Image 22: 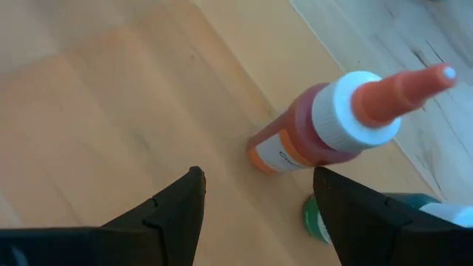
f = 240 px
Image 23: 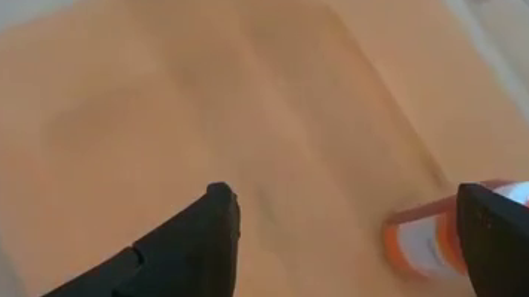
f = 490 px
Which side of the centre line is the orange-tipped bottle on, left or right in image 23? Right
